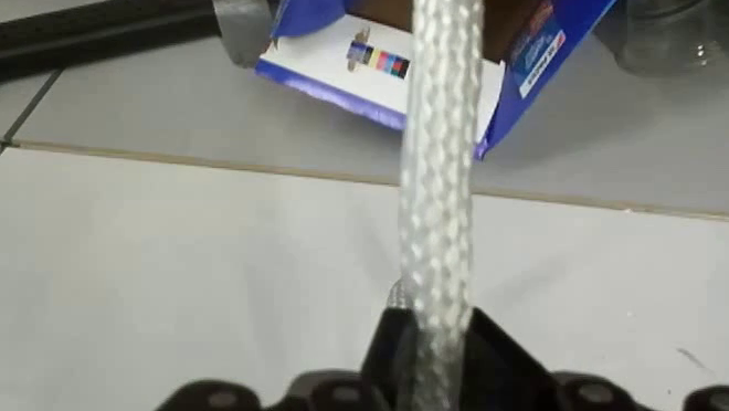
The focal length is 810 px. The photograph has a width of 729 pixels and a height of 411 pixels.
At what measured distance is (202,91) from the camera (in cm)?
65.1

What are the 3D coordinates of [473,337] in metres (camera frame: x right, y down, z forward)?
(0.022, 0.027, 0.164)

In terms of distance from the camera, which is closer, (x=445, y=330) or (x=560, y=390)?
(x=560, y=390)

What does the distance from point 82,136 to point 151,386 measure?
0.251 meters

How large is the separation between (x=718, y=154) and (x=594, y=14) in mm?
181

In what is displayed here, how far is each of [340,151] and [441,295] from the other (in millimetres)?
431

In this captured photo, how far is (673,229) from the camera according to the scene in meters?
0.533

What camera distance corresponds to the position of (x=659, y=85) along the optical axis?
65.5 cm

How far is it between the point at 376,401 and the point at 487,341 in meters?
0.042

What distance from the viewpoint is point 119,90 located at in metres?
0.652

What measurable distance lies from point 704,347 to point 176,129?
38.7 cm

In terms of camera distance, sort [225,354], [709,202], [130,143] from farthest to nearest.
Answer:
[130,143] > [709,202] > [225,354]

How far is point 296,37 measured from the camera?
1.740ft

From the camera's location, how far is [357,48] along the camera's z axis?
0.539 meters

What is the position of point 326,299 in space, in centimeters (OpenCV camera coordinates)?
(-2.3, 5.7, 48.2)

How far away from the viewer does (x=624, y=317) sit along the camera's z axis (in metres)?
0.476

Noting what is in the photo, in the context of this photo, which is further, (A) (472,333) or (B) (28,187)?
(B) (28,187)

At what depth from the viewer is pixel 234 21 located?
0.693 meters

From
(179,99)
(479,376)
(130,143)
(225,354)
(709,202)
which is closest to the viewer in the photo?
(479,376)

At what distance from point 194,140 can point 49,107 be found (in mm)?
133

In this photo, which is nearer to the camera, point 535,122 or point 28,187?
point 28,187

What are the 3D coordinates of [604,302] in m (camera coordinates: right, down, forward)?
(0.138, 0.057, 0.485)

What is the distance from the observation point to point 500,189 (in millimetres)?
563
